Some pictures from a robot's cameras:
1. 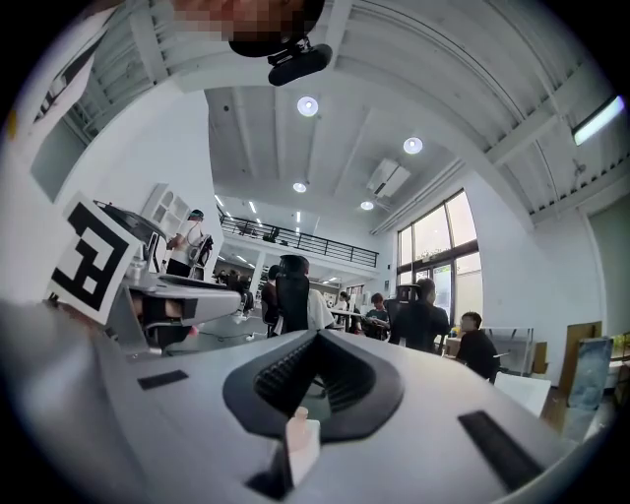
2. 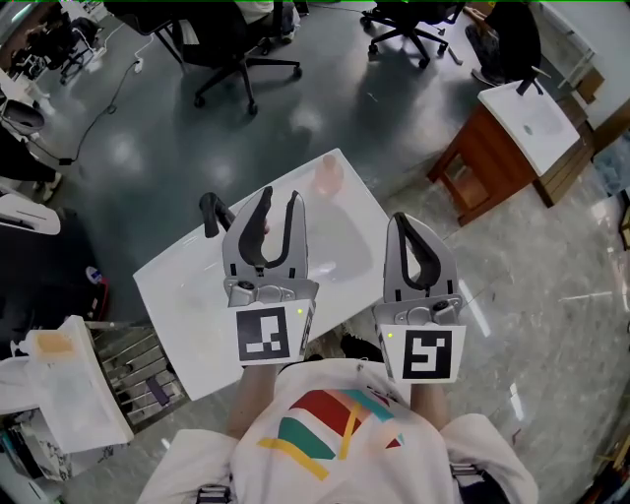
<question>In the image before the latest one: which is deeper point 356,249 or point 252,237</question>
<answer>point 356,249</answer>
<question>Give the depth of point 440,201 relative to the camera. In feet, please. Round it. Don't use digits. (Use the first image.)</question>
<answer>thirteen feet</answer>
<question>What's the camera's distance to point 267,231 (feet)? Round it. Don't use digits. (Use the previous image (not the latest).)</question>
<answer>twenty-two feet</answer>
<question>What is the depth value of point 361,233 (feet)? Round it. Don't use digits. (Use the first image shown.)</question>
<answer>twenty-four feet</answer>
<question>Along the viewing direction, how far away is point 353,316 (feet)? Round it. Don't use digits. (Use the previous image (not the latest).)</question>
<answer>seven feet</answer>
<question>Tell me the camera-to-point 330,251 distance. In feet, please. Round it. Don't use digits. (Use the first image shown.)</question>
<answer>twenty-two feet</answer>
